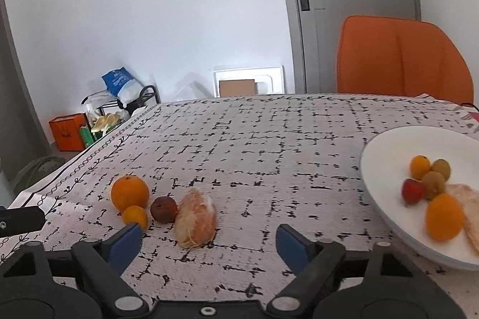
If you cut the photo vertically between the orange chair at <403, 61> and the dark brown fruit at <164, 209>, would the dark brown fruit at <164, 209> be on the right-hand piece? Answer: no
In a horizontally flipped copy of this photo, is the dark brown fruit at <164, 209> to the left or right of the orange chair at <403, 61>? Answer: right
If this scene were split into depth-ordered layers for compositing, would the layer for the dark brown fruit at <164, 209> sit below the layer for the orange chair at <403, 61>? Answer: no
Would turning the camera left swing it toward or away from the white plate at <379, 155>? Answer: away from
